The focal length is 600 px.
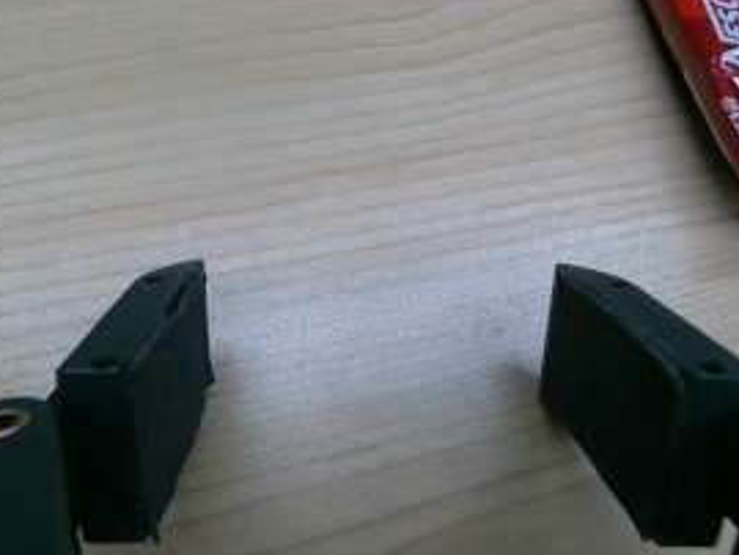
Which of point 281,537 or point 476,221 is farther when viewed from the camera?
point 476,221

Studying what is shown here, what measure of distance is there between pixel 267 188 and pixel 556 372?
70 millimetres

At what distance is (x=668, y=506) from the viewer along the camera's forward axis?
0.07 meters

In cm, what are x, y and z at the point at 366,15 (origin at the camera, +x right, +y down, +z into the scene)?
(-0.1, -7.0, 15.9)

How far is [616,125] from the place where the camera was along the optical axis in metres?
0.15

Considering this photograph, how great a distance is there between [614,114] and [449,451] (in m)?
0.09

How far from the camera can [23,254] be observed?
0.382 ft

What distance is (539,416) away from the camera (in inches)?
4.31

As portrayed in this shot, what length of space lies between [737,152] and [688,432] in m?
0.08

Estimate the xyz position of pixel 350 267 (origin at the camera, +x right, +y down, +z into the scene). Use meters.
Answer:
(-0.004, -0.002, 0.121)

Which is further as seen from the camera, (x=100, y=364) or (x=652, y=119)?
(x=652, y=119)

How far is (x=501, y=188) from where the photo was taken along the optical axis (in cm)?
13.4

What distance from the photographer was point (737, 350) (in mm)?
119

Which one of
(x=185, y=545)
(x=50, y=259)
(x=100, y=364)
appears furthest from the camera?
(x=50, y=259)

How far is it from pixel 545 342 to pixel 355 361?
0.04m

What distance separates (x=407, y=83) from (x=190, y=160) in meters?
0.06

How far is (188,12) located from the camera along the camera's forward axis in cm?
15.6

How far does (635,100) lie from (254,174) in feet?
0.31

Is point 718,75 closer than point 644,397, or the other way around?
point 644,397

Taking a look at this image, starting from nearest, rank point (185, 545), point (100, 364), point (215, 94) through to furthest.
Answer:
point (100, 364) → point (185, 545) → point (215, 94)

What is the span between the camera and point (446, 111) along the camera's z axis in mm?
144

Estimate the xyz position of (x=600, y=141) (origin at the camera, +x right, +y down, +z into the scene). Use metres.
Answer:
(0.053, -0.032, 0.143)

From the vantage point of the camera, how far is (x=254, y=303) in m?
0.12
